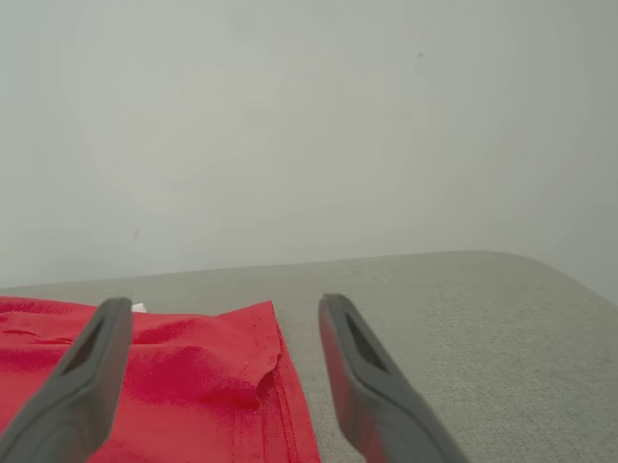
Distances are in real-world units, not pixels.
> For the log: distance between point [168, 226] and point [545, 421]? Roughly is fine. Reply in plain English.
About 500 mm, straight-line.
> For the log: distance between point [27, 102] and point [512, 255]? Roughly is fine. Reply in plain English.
About 606 mm, straight-line.
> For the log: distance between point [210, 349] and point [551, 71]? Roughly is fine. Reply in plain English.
About 566 mm, straight-line.
